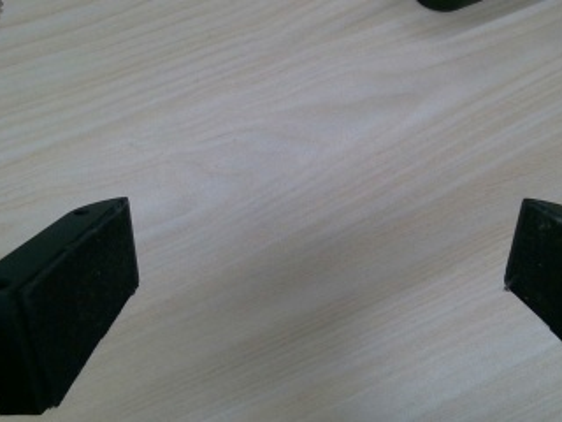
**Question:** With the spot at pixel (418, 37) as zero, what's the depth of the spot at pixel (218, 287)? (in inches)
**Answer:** -1.1 in

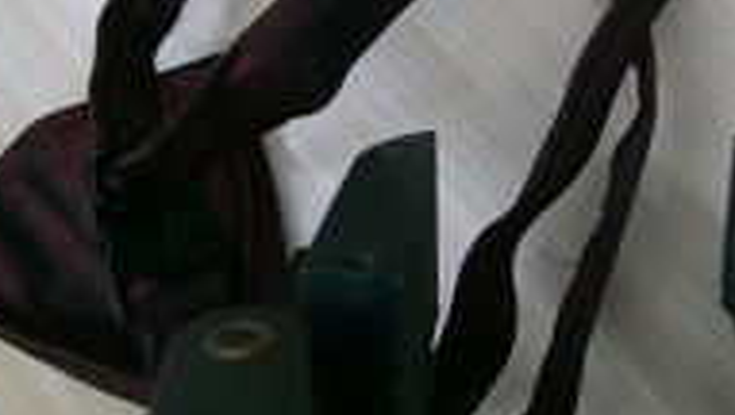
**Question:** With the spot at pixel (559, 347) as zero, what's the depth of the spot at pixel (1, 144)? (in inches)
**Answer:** 1.4 in

